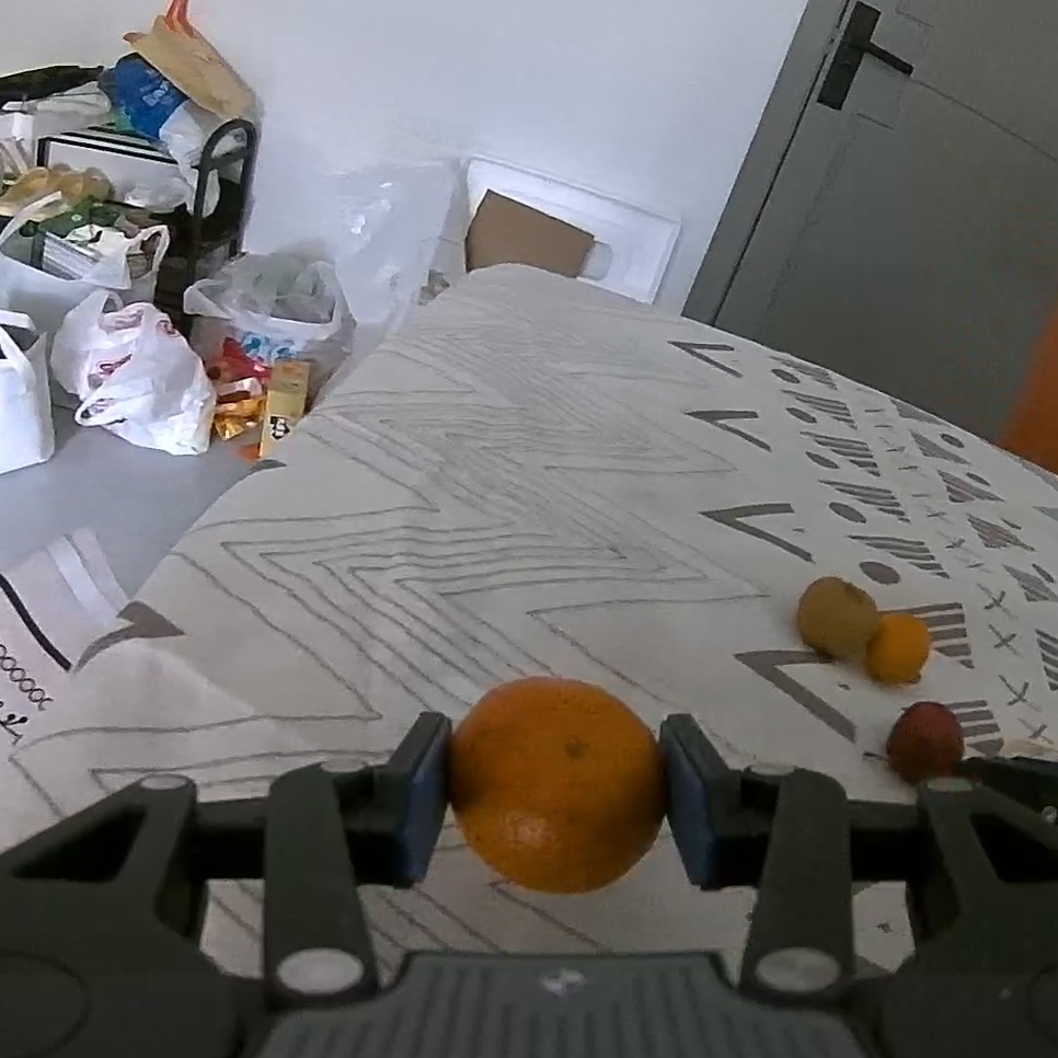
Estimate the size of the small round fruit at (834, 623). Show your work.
True size ≈ 2.5 cm
Opposite edges: (820, 652), (853, 585)
Apparent size = √((853 - 820)² + (652 - 585)²) = 75 px
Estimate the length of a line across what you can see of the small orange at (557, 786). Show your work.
True size ≈ 3.8 cm
Opposite edges: (557, 679), (557, 893)
Apparent size = 893 - 679 = 214 px
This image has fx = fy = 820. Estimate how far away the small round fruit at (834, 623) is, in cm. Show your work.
Distance from the camera = focal length × true size / apparent size = 820 × 2.5 / 75 = 27.3 cm
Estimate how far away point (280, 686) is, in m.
0.189
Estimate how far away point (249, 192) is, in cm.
162.6
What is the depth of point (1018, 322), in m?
1.596
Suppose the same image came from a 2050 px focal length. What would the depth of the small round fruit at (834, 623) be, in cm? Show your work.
Distance from the camera = focal length × true size / apparent size = 2050 × 2.5 / 75 = 68.3 cm
